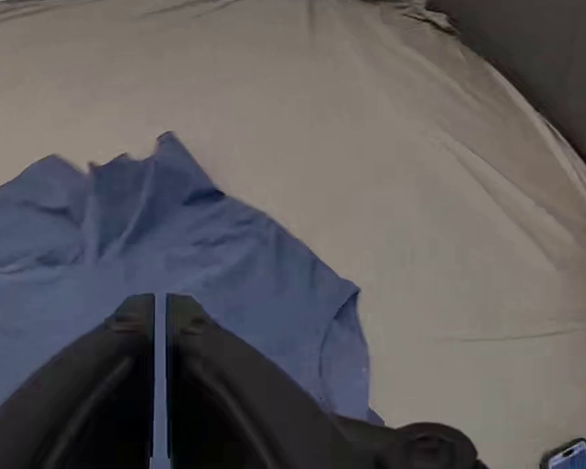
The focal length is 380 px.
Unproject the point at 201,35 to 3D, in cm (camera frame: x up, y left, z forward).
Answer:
(46.5, 19.7, 79.5)

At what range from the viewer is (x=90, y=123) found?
529mm

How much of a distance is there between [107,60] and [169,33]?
192 millimetres

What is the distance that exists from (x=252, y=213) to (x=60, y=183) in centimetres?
25.8

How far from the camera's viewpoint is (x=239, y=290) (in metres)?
0.391

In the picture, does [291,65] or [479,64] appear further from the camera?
[479,64]

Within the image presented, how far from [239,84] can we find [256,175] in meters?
0.249

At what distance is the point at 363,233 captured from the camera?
0.470 metres

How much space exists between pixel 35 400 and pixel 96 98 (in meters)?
0.654

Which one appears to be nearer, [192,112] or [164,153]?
[164,153]

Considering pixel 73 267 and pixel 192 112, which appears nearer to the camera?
pixel 73 267

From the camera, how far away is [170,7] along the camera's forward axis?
923 mm

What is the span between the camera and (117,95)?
1.934ft

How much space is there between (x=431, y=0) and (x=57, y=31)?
1214mm

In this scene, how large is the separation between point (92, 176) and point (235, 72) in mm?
369

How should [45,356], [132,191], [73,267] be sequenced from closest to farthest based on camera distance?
[45,356] < [73,267] < [132,191]

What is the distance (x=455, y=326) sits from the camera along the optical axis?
40.7cm

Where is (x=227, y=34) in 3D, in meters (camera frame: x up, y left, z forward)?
(0.469, 0.136, 0.810)

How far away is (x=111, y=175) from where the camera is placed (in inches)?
18.11

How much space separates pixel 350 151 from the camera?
1.860 ft

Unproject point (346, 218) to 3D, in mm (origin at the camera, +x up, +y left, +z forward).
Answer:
(18, -67, 480)

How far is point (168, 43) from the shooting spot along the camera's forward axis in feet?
2.472

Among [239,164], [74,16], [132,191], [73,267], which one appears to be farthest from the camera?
[74,16]
